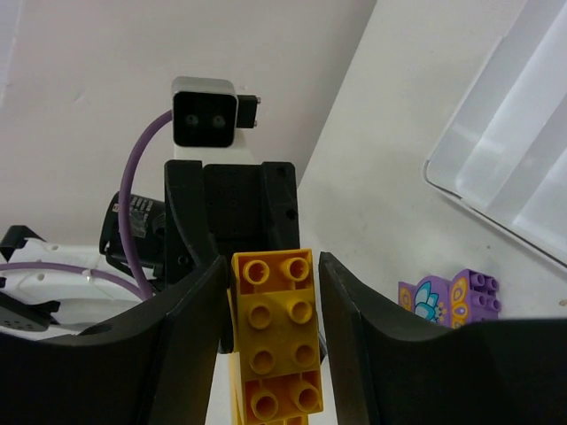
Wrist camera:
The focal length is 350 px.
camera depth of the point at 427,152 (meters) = 0.40
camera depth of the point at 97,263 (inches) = 15
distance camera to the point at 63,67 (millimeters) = 614
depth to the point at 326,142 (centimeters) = 67
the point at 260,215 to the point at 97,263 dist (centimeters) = 24
